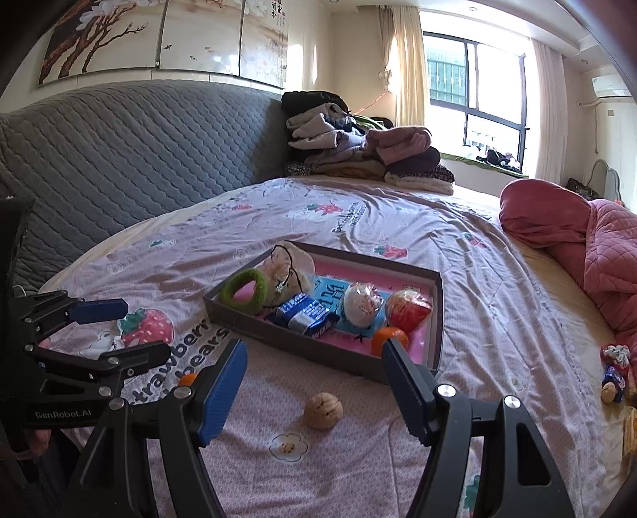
[request] Depth reading at the walnut at 323,405? [cm] Number only.
[reply] 19.0
[request] Give an estimate of the distance between the grey tray at 311,346 and pixel 467,130. [cm] Number only.
[reply] 364.0
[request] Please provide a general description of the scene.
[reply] The photo shows a bedroom in which a bed with a patterned lilac sheet holds a rectangular tray of small assorted items. A pile of folded clothes lies near the quilted grey headboard, a pink quilt lies to the right, and a bright window with curtains is in the background. Black gripper parts with blue pads are visible in the foreground.
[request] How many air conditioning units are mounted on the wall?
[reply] There is one air conditioning unit on the wall.
[request] What's the range from the camera to pixel 392,109? [cm] Number only.
[reply] 215.7
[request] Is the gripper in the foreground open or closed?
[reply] The gripper is open, with its jaws spread apart.
